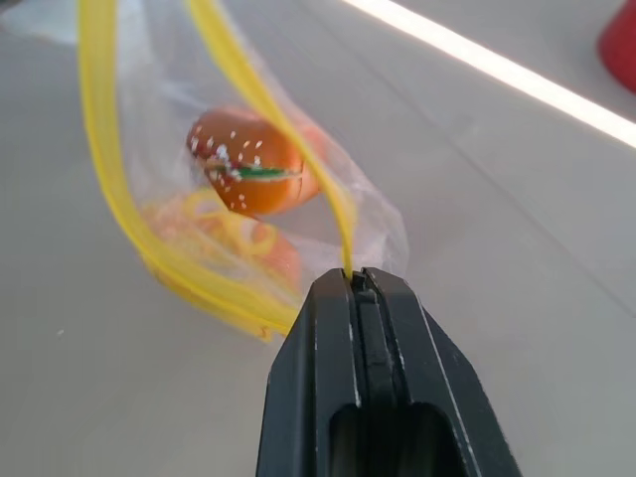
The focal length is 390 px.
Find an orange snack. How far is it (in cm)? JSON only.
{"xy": [256, 171], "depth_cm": 19.7}
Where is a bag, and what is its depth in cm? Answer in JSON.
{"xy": [224, 184], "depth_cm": 20.0}
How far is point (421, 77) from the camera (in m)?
0.312
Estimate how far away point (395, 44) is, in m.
0.326
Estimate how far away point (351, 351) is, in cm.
6.2
